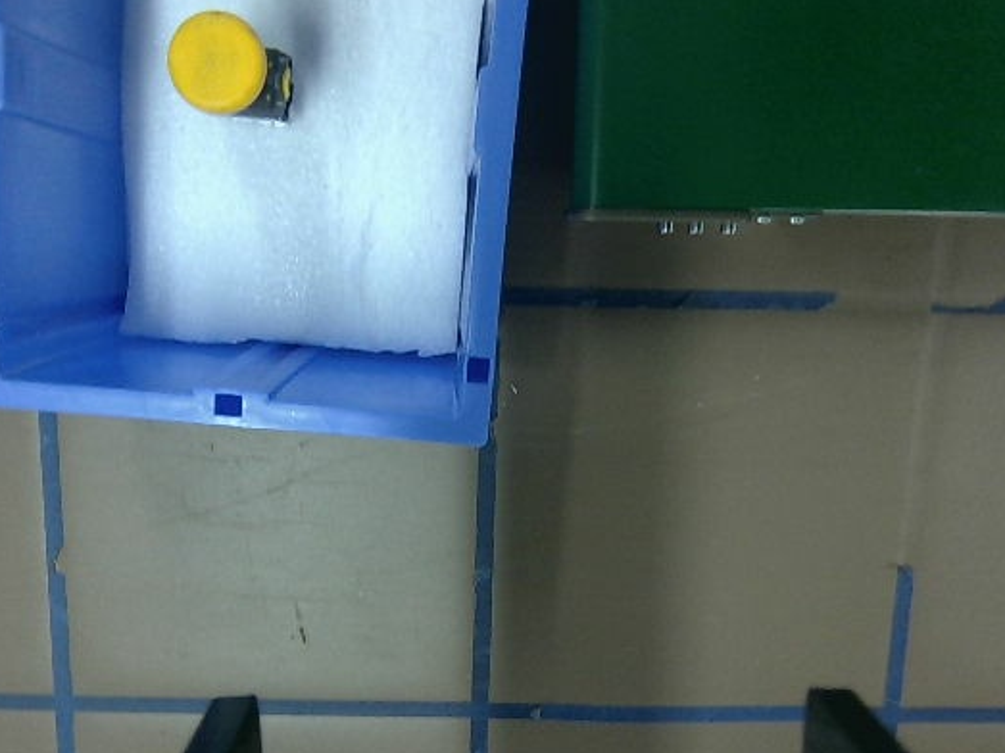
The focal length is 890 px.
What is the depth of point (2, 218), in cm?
33.3
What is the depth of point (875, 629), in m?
0.497
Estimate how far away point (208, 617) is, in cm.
49.1
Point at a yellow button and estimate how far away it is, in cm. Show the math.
Location: (218, 58)
Endpoints: (217, 12), (217, 112)
Apparent size = 112 - 12 = 100 px
Real size ≈ 3.8 cm
Depth = focal length * real size / apparent size = 890 * 3.8 / 100 = 33.8 cm
